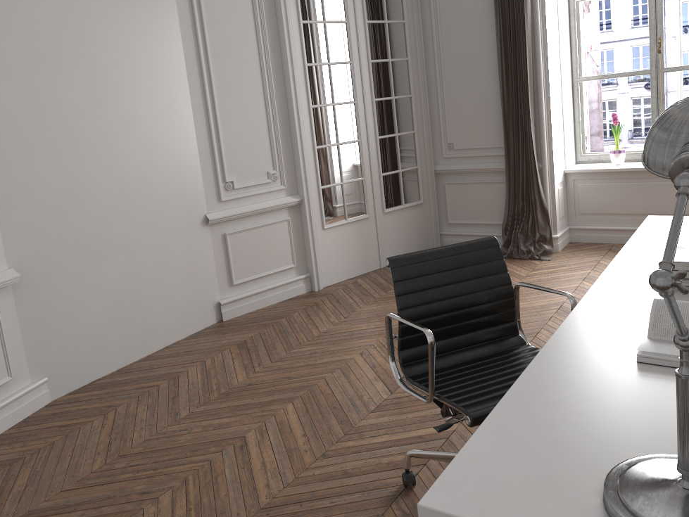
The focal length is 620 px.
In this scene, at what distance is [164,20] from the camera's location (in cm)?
411

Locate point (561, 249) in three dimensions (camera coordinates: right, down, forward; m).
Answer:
(1.96, -0.08, 5.62)

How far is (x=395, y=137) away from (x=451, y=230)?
1.14m

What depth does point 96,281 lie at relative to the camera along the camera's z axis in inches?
151

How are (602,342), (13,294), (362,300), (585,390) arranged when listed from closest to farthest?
(585,390)
(602,342)
(13,294)
(362,300)

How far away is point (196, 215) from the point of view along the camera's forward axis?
445 centimetres

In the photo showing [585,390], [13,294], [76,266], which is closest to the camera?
[585,390]

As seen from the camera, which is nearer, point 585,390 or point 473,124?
point 585,390

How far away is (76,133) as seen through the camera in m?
3.65

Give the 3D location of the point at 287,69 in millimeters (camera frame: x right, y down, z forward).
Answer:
(-446, -1472, 4762)

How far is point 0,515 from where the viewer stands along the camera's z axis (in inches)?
104

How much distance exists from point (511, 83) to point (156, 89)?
301cm

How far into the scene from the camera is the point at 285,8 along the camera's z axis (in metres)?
4.67

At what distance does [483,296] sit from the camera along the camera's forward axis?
2.38 meters

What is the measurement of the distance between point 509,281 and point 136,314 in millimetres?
2615

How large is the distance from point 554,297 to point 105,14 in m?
3.53

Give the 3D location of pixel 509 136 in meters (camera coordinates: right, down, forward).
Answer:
(1.46, -1.08, 5.42)

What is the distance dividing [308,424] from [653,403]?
1901 mm

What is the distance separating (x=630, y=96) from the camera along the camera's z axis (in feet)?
26.4

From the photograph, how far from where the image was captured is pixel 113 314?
3.95 meters

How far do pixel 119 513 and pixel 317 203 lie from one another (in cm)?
303

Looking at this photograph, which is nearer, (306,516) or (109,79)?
(306,516)

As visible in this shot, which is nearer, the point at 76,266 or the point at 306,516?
the point at 306,516
